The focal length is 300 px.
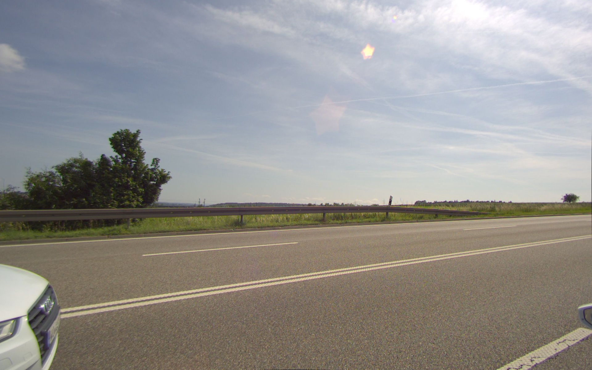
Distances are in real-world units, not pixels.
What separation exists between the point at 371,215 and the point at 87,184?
1424cm

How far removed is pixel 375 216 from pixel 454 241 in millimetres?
6798

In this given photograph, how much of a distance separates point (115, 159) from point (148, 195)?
192 centimetres

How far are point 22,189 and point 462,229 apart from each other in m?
16.6

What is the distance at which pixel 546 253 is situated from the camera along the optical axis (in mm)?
7345

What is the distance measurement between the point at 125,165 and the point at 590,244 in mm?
16006

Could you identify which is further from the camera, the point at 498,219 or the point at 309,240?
the point at 498,219

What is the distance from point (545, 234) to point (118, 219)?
51.2 feet

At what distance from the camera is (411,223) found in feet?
47.3

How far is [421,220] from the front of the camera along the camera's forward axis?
51.1ft

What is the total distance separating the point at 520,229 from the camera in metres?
12.2

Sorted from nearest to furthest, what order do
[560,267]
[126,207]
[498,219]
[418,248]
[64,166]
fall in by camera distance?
1. [560,267]
2. [418,248]
3. [126,207]
4. [64,166]
5. [498,219]

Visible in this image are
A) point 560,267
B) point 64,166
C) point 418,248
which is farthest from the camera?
point 64,166

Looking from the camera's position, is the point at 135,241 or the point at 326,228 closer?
the point at 135,241

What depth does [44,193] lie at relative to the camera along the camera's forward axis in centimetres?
1083

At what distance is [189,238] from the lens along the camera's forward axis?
934 cm

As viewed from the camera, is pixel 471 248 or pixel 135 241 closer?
pixel 471 248

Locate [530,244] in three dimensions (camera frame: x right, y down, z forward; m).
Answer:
(6.51, 1.53, 8.50)

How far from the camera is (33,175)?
11380 millimetres

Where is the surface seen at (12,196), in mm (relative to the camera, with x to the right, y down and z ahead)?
(-10505, 323, 11158)

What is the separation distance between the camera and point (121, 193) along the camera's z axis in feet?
40.0

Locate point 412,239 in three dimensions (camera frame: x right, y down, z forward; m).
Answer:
(3.50, 1.54, 9.30)

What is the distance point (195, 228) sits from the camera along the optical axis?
35.9 ft
